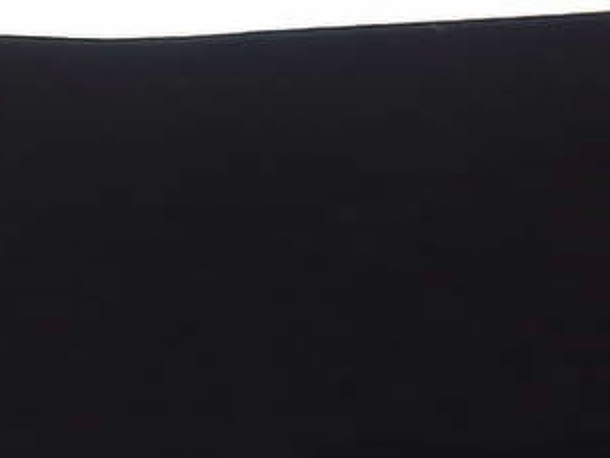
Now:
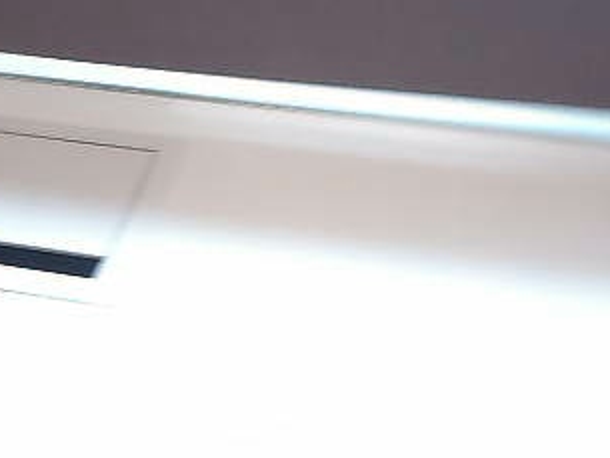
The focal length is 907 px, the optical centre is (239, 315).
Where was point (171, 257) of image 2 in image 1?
out of view
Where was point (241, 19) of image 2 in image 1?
out of view
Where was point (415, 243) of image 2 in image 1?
out of view
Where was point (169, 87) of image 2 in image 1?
out of view
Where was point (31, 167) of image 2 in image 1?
out of view
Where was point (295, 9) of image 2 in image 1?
out of view
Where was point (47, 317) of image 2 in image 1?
out of view
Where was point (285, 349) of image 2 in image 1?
out of view
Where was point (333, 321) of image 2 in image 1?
out of view
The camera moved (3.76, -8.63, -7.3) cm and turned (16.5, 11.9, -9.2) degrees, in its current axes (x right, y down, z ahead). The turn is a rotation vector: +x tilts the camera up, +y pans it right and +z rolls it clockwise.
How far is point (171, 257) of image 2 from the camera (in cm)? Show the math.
Match in image 1: out of view, so can't triangulate
Estimated depth: about 41.7 cm
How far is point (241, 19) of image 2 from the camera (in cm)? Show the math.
Match in image 1: out of view, so can't triangulate
Estimated depth: about 44.7 cm
